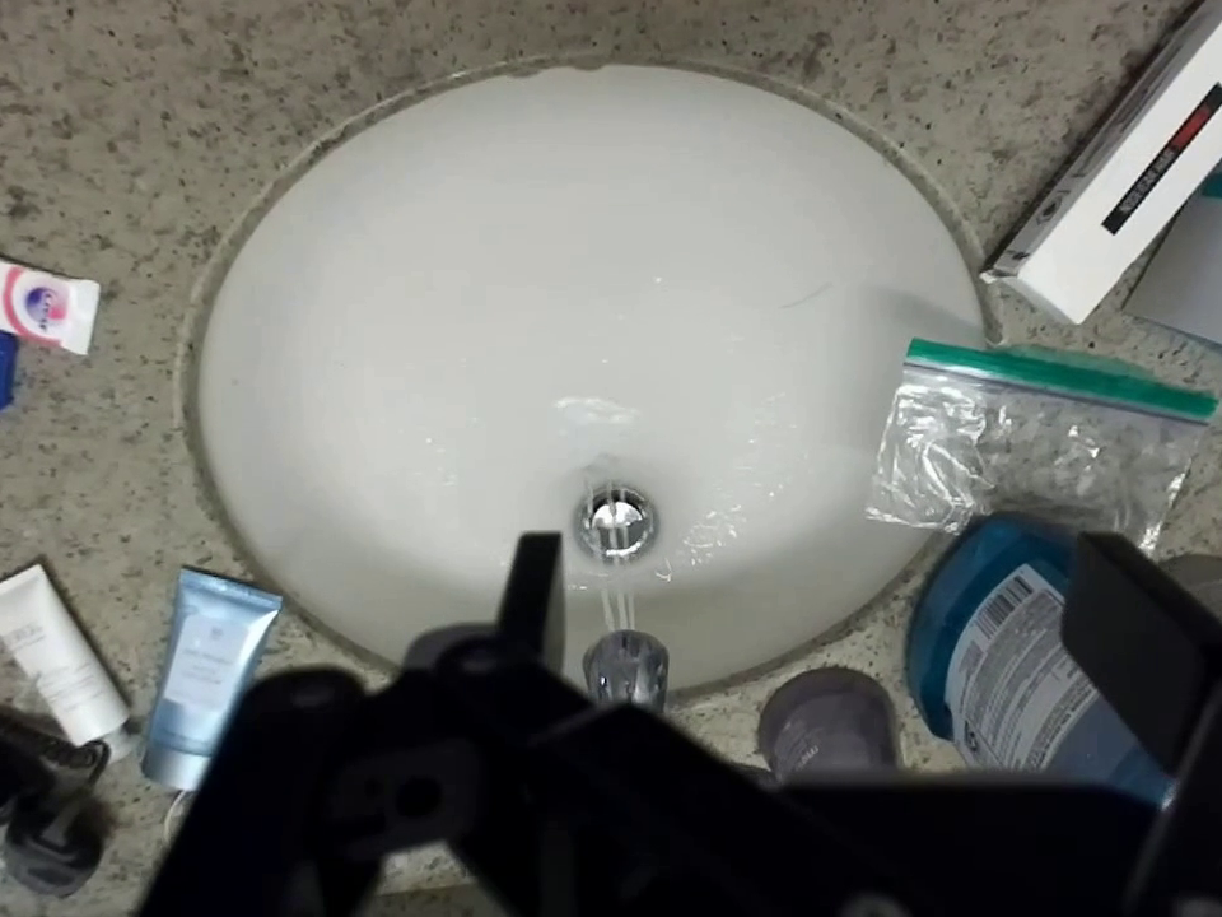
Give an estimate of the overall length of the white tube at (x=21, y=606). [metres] around 0.096 metres
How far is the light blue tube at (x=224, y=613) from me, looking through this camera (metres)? around 0.495 metres
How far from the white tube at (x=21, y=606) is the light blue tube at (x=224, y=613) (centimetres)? around 10.2 centimetres
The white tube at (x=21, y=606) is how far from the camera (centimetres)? around 48.6 centimetres
